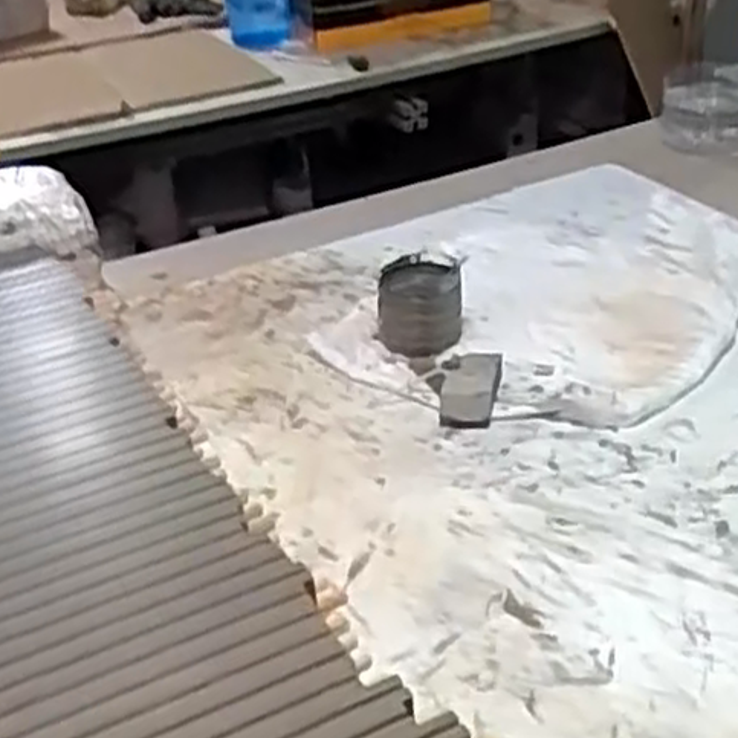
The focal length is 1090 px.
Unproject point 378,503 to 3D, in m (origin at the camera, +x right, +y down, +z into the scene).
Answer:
(0.006, 0.087, 0.703)

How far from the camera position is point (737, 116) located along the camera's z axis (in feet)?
3.885

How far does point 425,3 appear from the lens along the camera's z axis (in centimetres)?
188.4

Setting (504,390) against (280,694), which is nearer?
(280,694)

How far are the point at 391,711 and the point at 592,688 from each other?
13.2 centimetres

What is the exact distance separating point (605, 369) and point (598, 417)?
0.075 meters

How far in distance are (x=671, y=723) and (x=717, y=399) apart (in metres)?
0.292

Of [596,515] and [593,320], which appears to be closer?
[596,515]

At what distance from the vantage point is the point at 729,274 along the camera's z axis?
0.868 metres

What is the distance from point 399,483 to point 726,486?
208 mm

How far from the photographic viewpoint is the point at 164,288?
106.8cm

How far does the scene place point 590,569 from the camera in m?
0.623

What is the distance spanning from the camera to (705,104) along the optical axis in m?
1.200

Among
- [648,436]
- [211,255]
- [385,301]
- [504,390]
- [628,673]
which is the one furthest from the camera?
[211,255]

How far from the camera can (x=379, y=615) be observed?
0.609 m

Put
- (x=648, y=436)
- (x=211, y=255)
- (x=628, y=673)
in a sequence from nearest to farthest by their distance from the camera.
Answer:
(x=628, y=673)
(x=648, y=436)
(x=211, y=255)

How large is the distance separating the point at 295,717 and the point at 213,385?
1.443ft

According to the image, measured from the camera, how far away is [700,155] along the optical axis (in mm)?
1232

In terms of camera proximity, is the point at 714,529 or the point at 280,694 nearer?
the point at 280,694

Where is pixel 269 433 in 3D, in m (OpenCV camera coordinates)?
(-0.072, 0.047, 0.791)

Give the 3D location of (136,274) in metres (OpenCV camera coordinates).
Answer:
(-0.228, -0.093, 1.078)

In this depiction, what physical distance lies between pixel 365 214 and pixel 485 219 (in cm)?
15.7

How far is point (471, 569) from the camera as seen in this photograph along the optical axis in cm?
63.2
